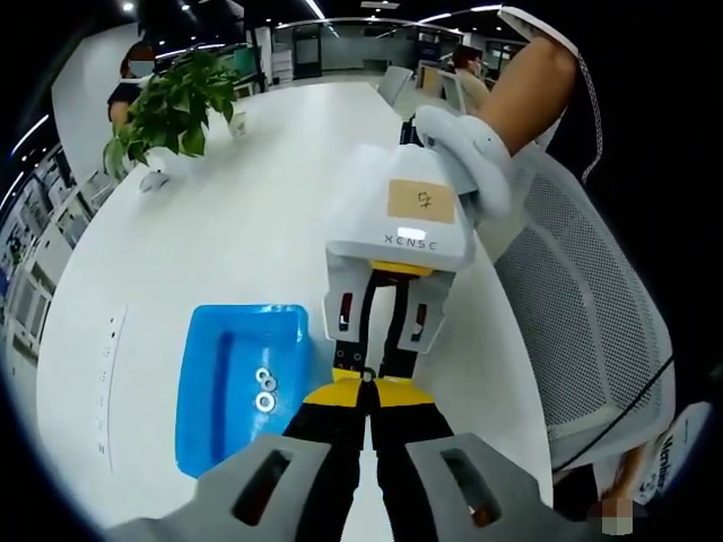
Prompt: Report the depth value at the spot at (545, 283). Roughly is fine.
Response: 261 millimetres

Prompt: Any idea how far the spot at (545, 283) is from the spot at (558, 261)? Roughly is fine.
Response: 38 millimetres

Prompt: From where the camera stands, is the spot at (262, 95) or the spot at (497, 305) closer?
Response: The spot at (497, 305)

Prompt: What is the direct line distance between the spot at (497, 305) and the spot at (393, 281)? Roughly is fine.
Response: 178 millimetres

Prompt: If I'm looking through this camera, how far away is the spot at (272, 128)? Roughly is fine.
Response: 624 millimetres

Prompt: How far is the spot at (262, 95) away from the spot at (272, 128)? Roughly is fine.
Response: 917 millimetres

